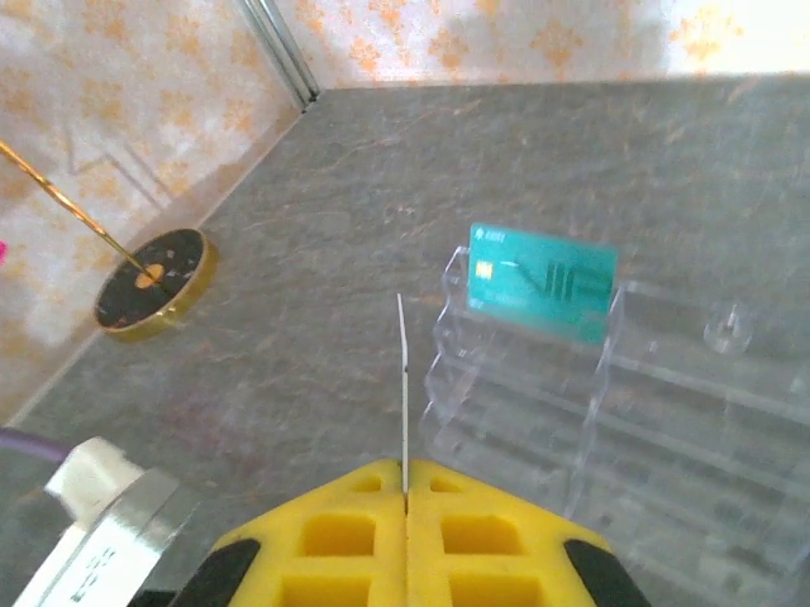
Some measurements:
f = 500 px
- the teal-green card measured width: 5.4 centimeters
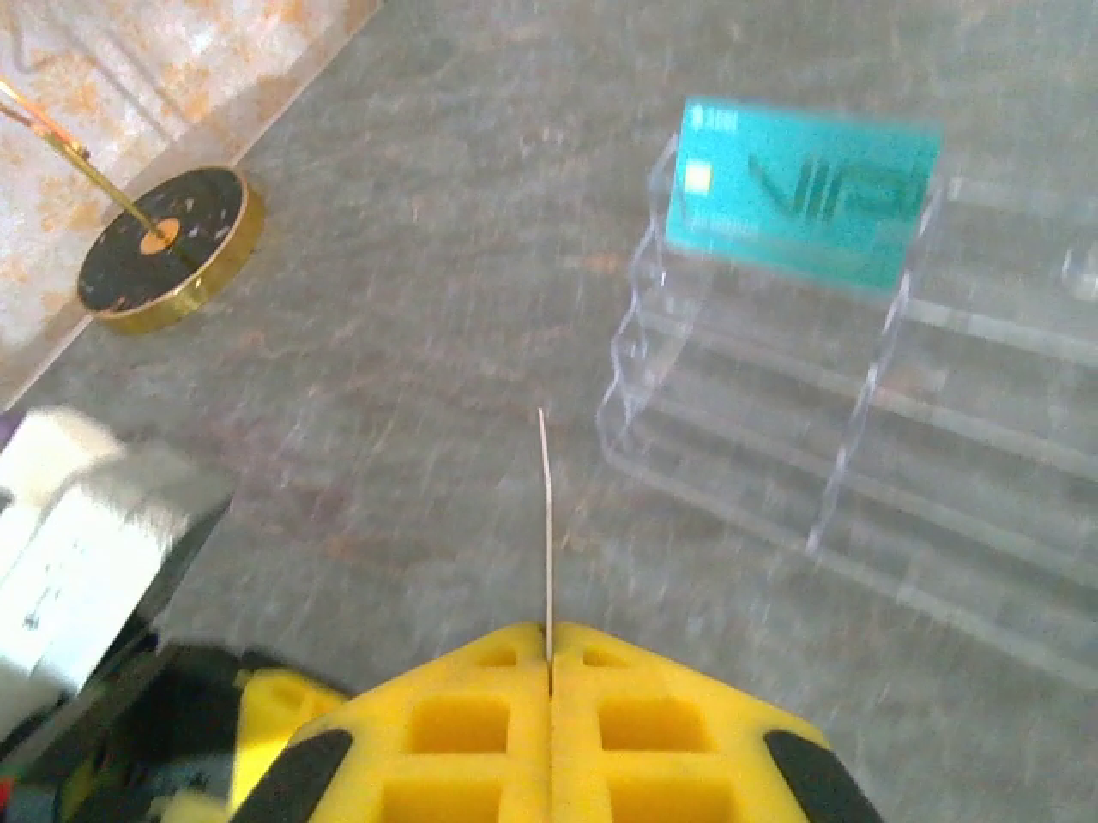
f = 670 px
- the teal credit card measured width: 5.6 centimeters
